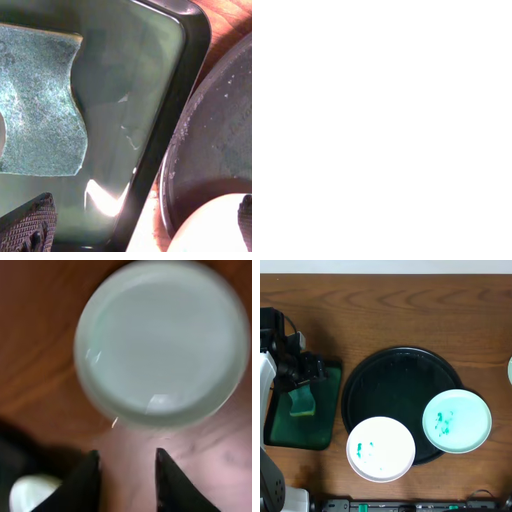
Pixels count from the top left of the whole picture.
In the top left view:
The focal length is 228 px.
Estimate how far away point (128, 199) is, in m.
0.25
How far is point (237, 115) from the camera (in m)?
0.25
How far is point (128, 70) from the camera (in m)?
0.20
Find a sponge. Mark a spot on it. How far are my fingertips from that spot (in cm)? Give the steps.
Where the fingertips would meet: pixel (146, 207), depth ≈ 9.5 cm
Sponge: pixel (33, 105), depth ≈ 17.0 cm
Forward = object depth - fingertip depth = 17.0 - 9.5 = 7.5 cm
Right of the fingertips ≈ -8.5 cm
Down from the fingertips ≈ -5.0 cm
Straight-line distance = sqrt(forward^2 + right^2 + down^2) = sqrt(7.5^2 + (-8.5)^2 + (-5.0)^2) = 12.4 cm
